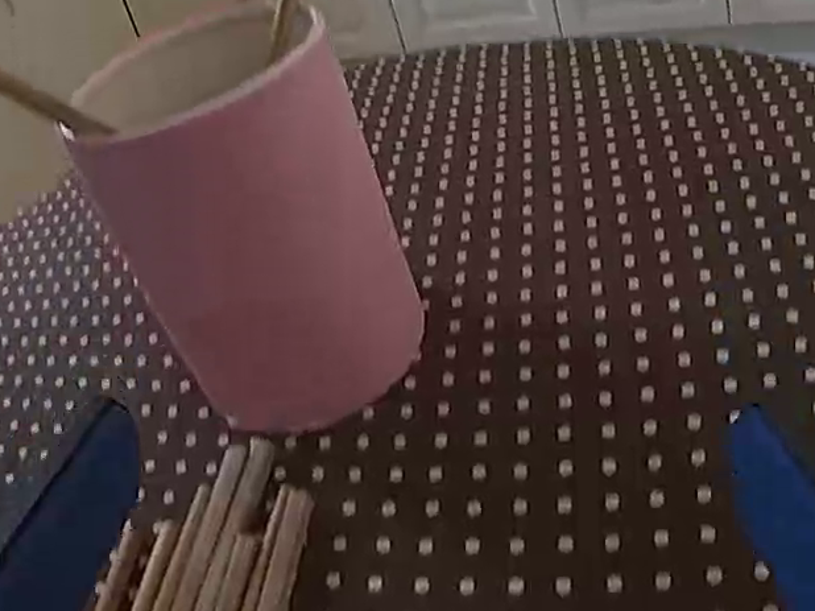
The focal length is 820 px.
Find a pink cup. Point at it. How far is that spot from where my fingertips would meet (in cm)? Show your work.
Where the fingertips would meet: pixel (443, 418), depth: about 12.9 cm
Pink cup: pixel (241, 203), depth: about 19.5 cm
Forward = object depth - fingertip depth = 19.5 - 12.9 = 6.6 cm
Right of the fingertips: about -4.8 cm
Down from the fingertips: about -3.4 cm
Straight-line distance = sqrt(forward^2 + right^2 + down^2) = sqrt(6.6^2 + (-4.8)^2 + (-3.4)^2) = 8.8 cm
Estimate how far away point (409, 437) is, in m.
0.23
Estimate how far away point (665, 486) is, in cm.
19.3
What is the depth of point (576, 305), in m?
0.26
